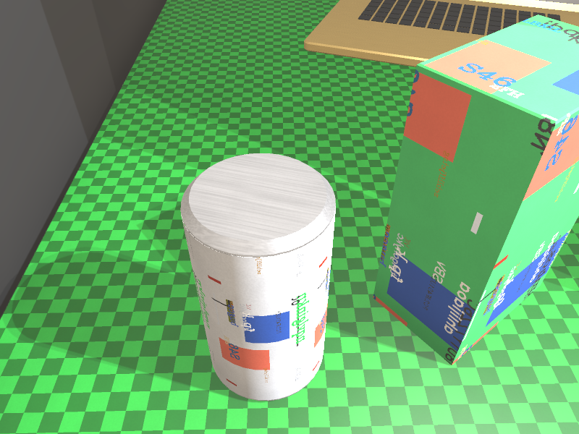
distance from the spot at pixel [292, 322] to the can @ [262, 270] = 4.1 centimeters
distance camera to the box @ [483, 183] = 20.1 centimeters
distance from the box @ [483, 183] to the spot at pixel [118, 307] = 23.1 centimeters
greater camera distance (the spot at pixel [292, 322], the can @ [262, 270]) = the spot at pixel [292, 322]
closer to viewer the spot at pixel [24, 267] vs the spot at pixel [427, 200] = the spot at pixel [427, 200]
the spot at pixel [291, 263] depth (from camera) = 18.5 centimeters
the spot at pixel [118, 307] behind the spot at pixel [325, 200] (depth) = 11.0 centimeters
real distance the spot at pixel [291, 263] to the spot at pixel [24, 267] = 25.8 centimeters
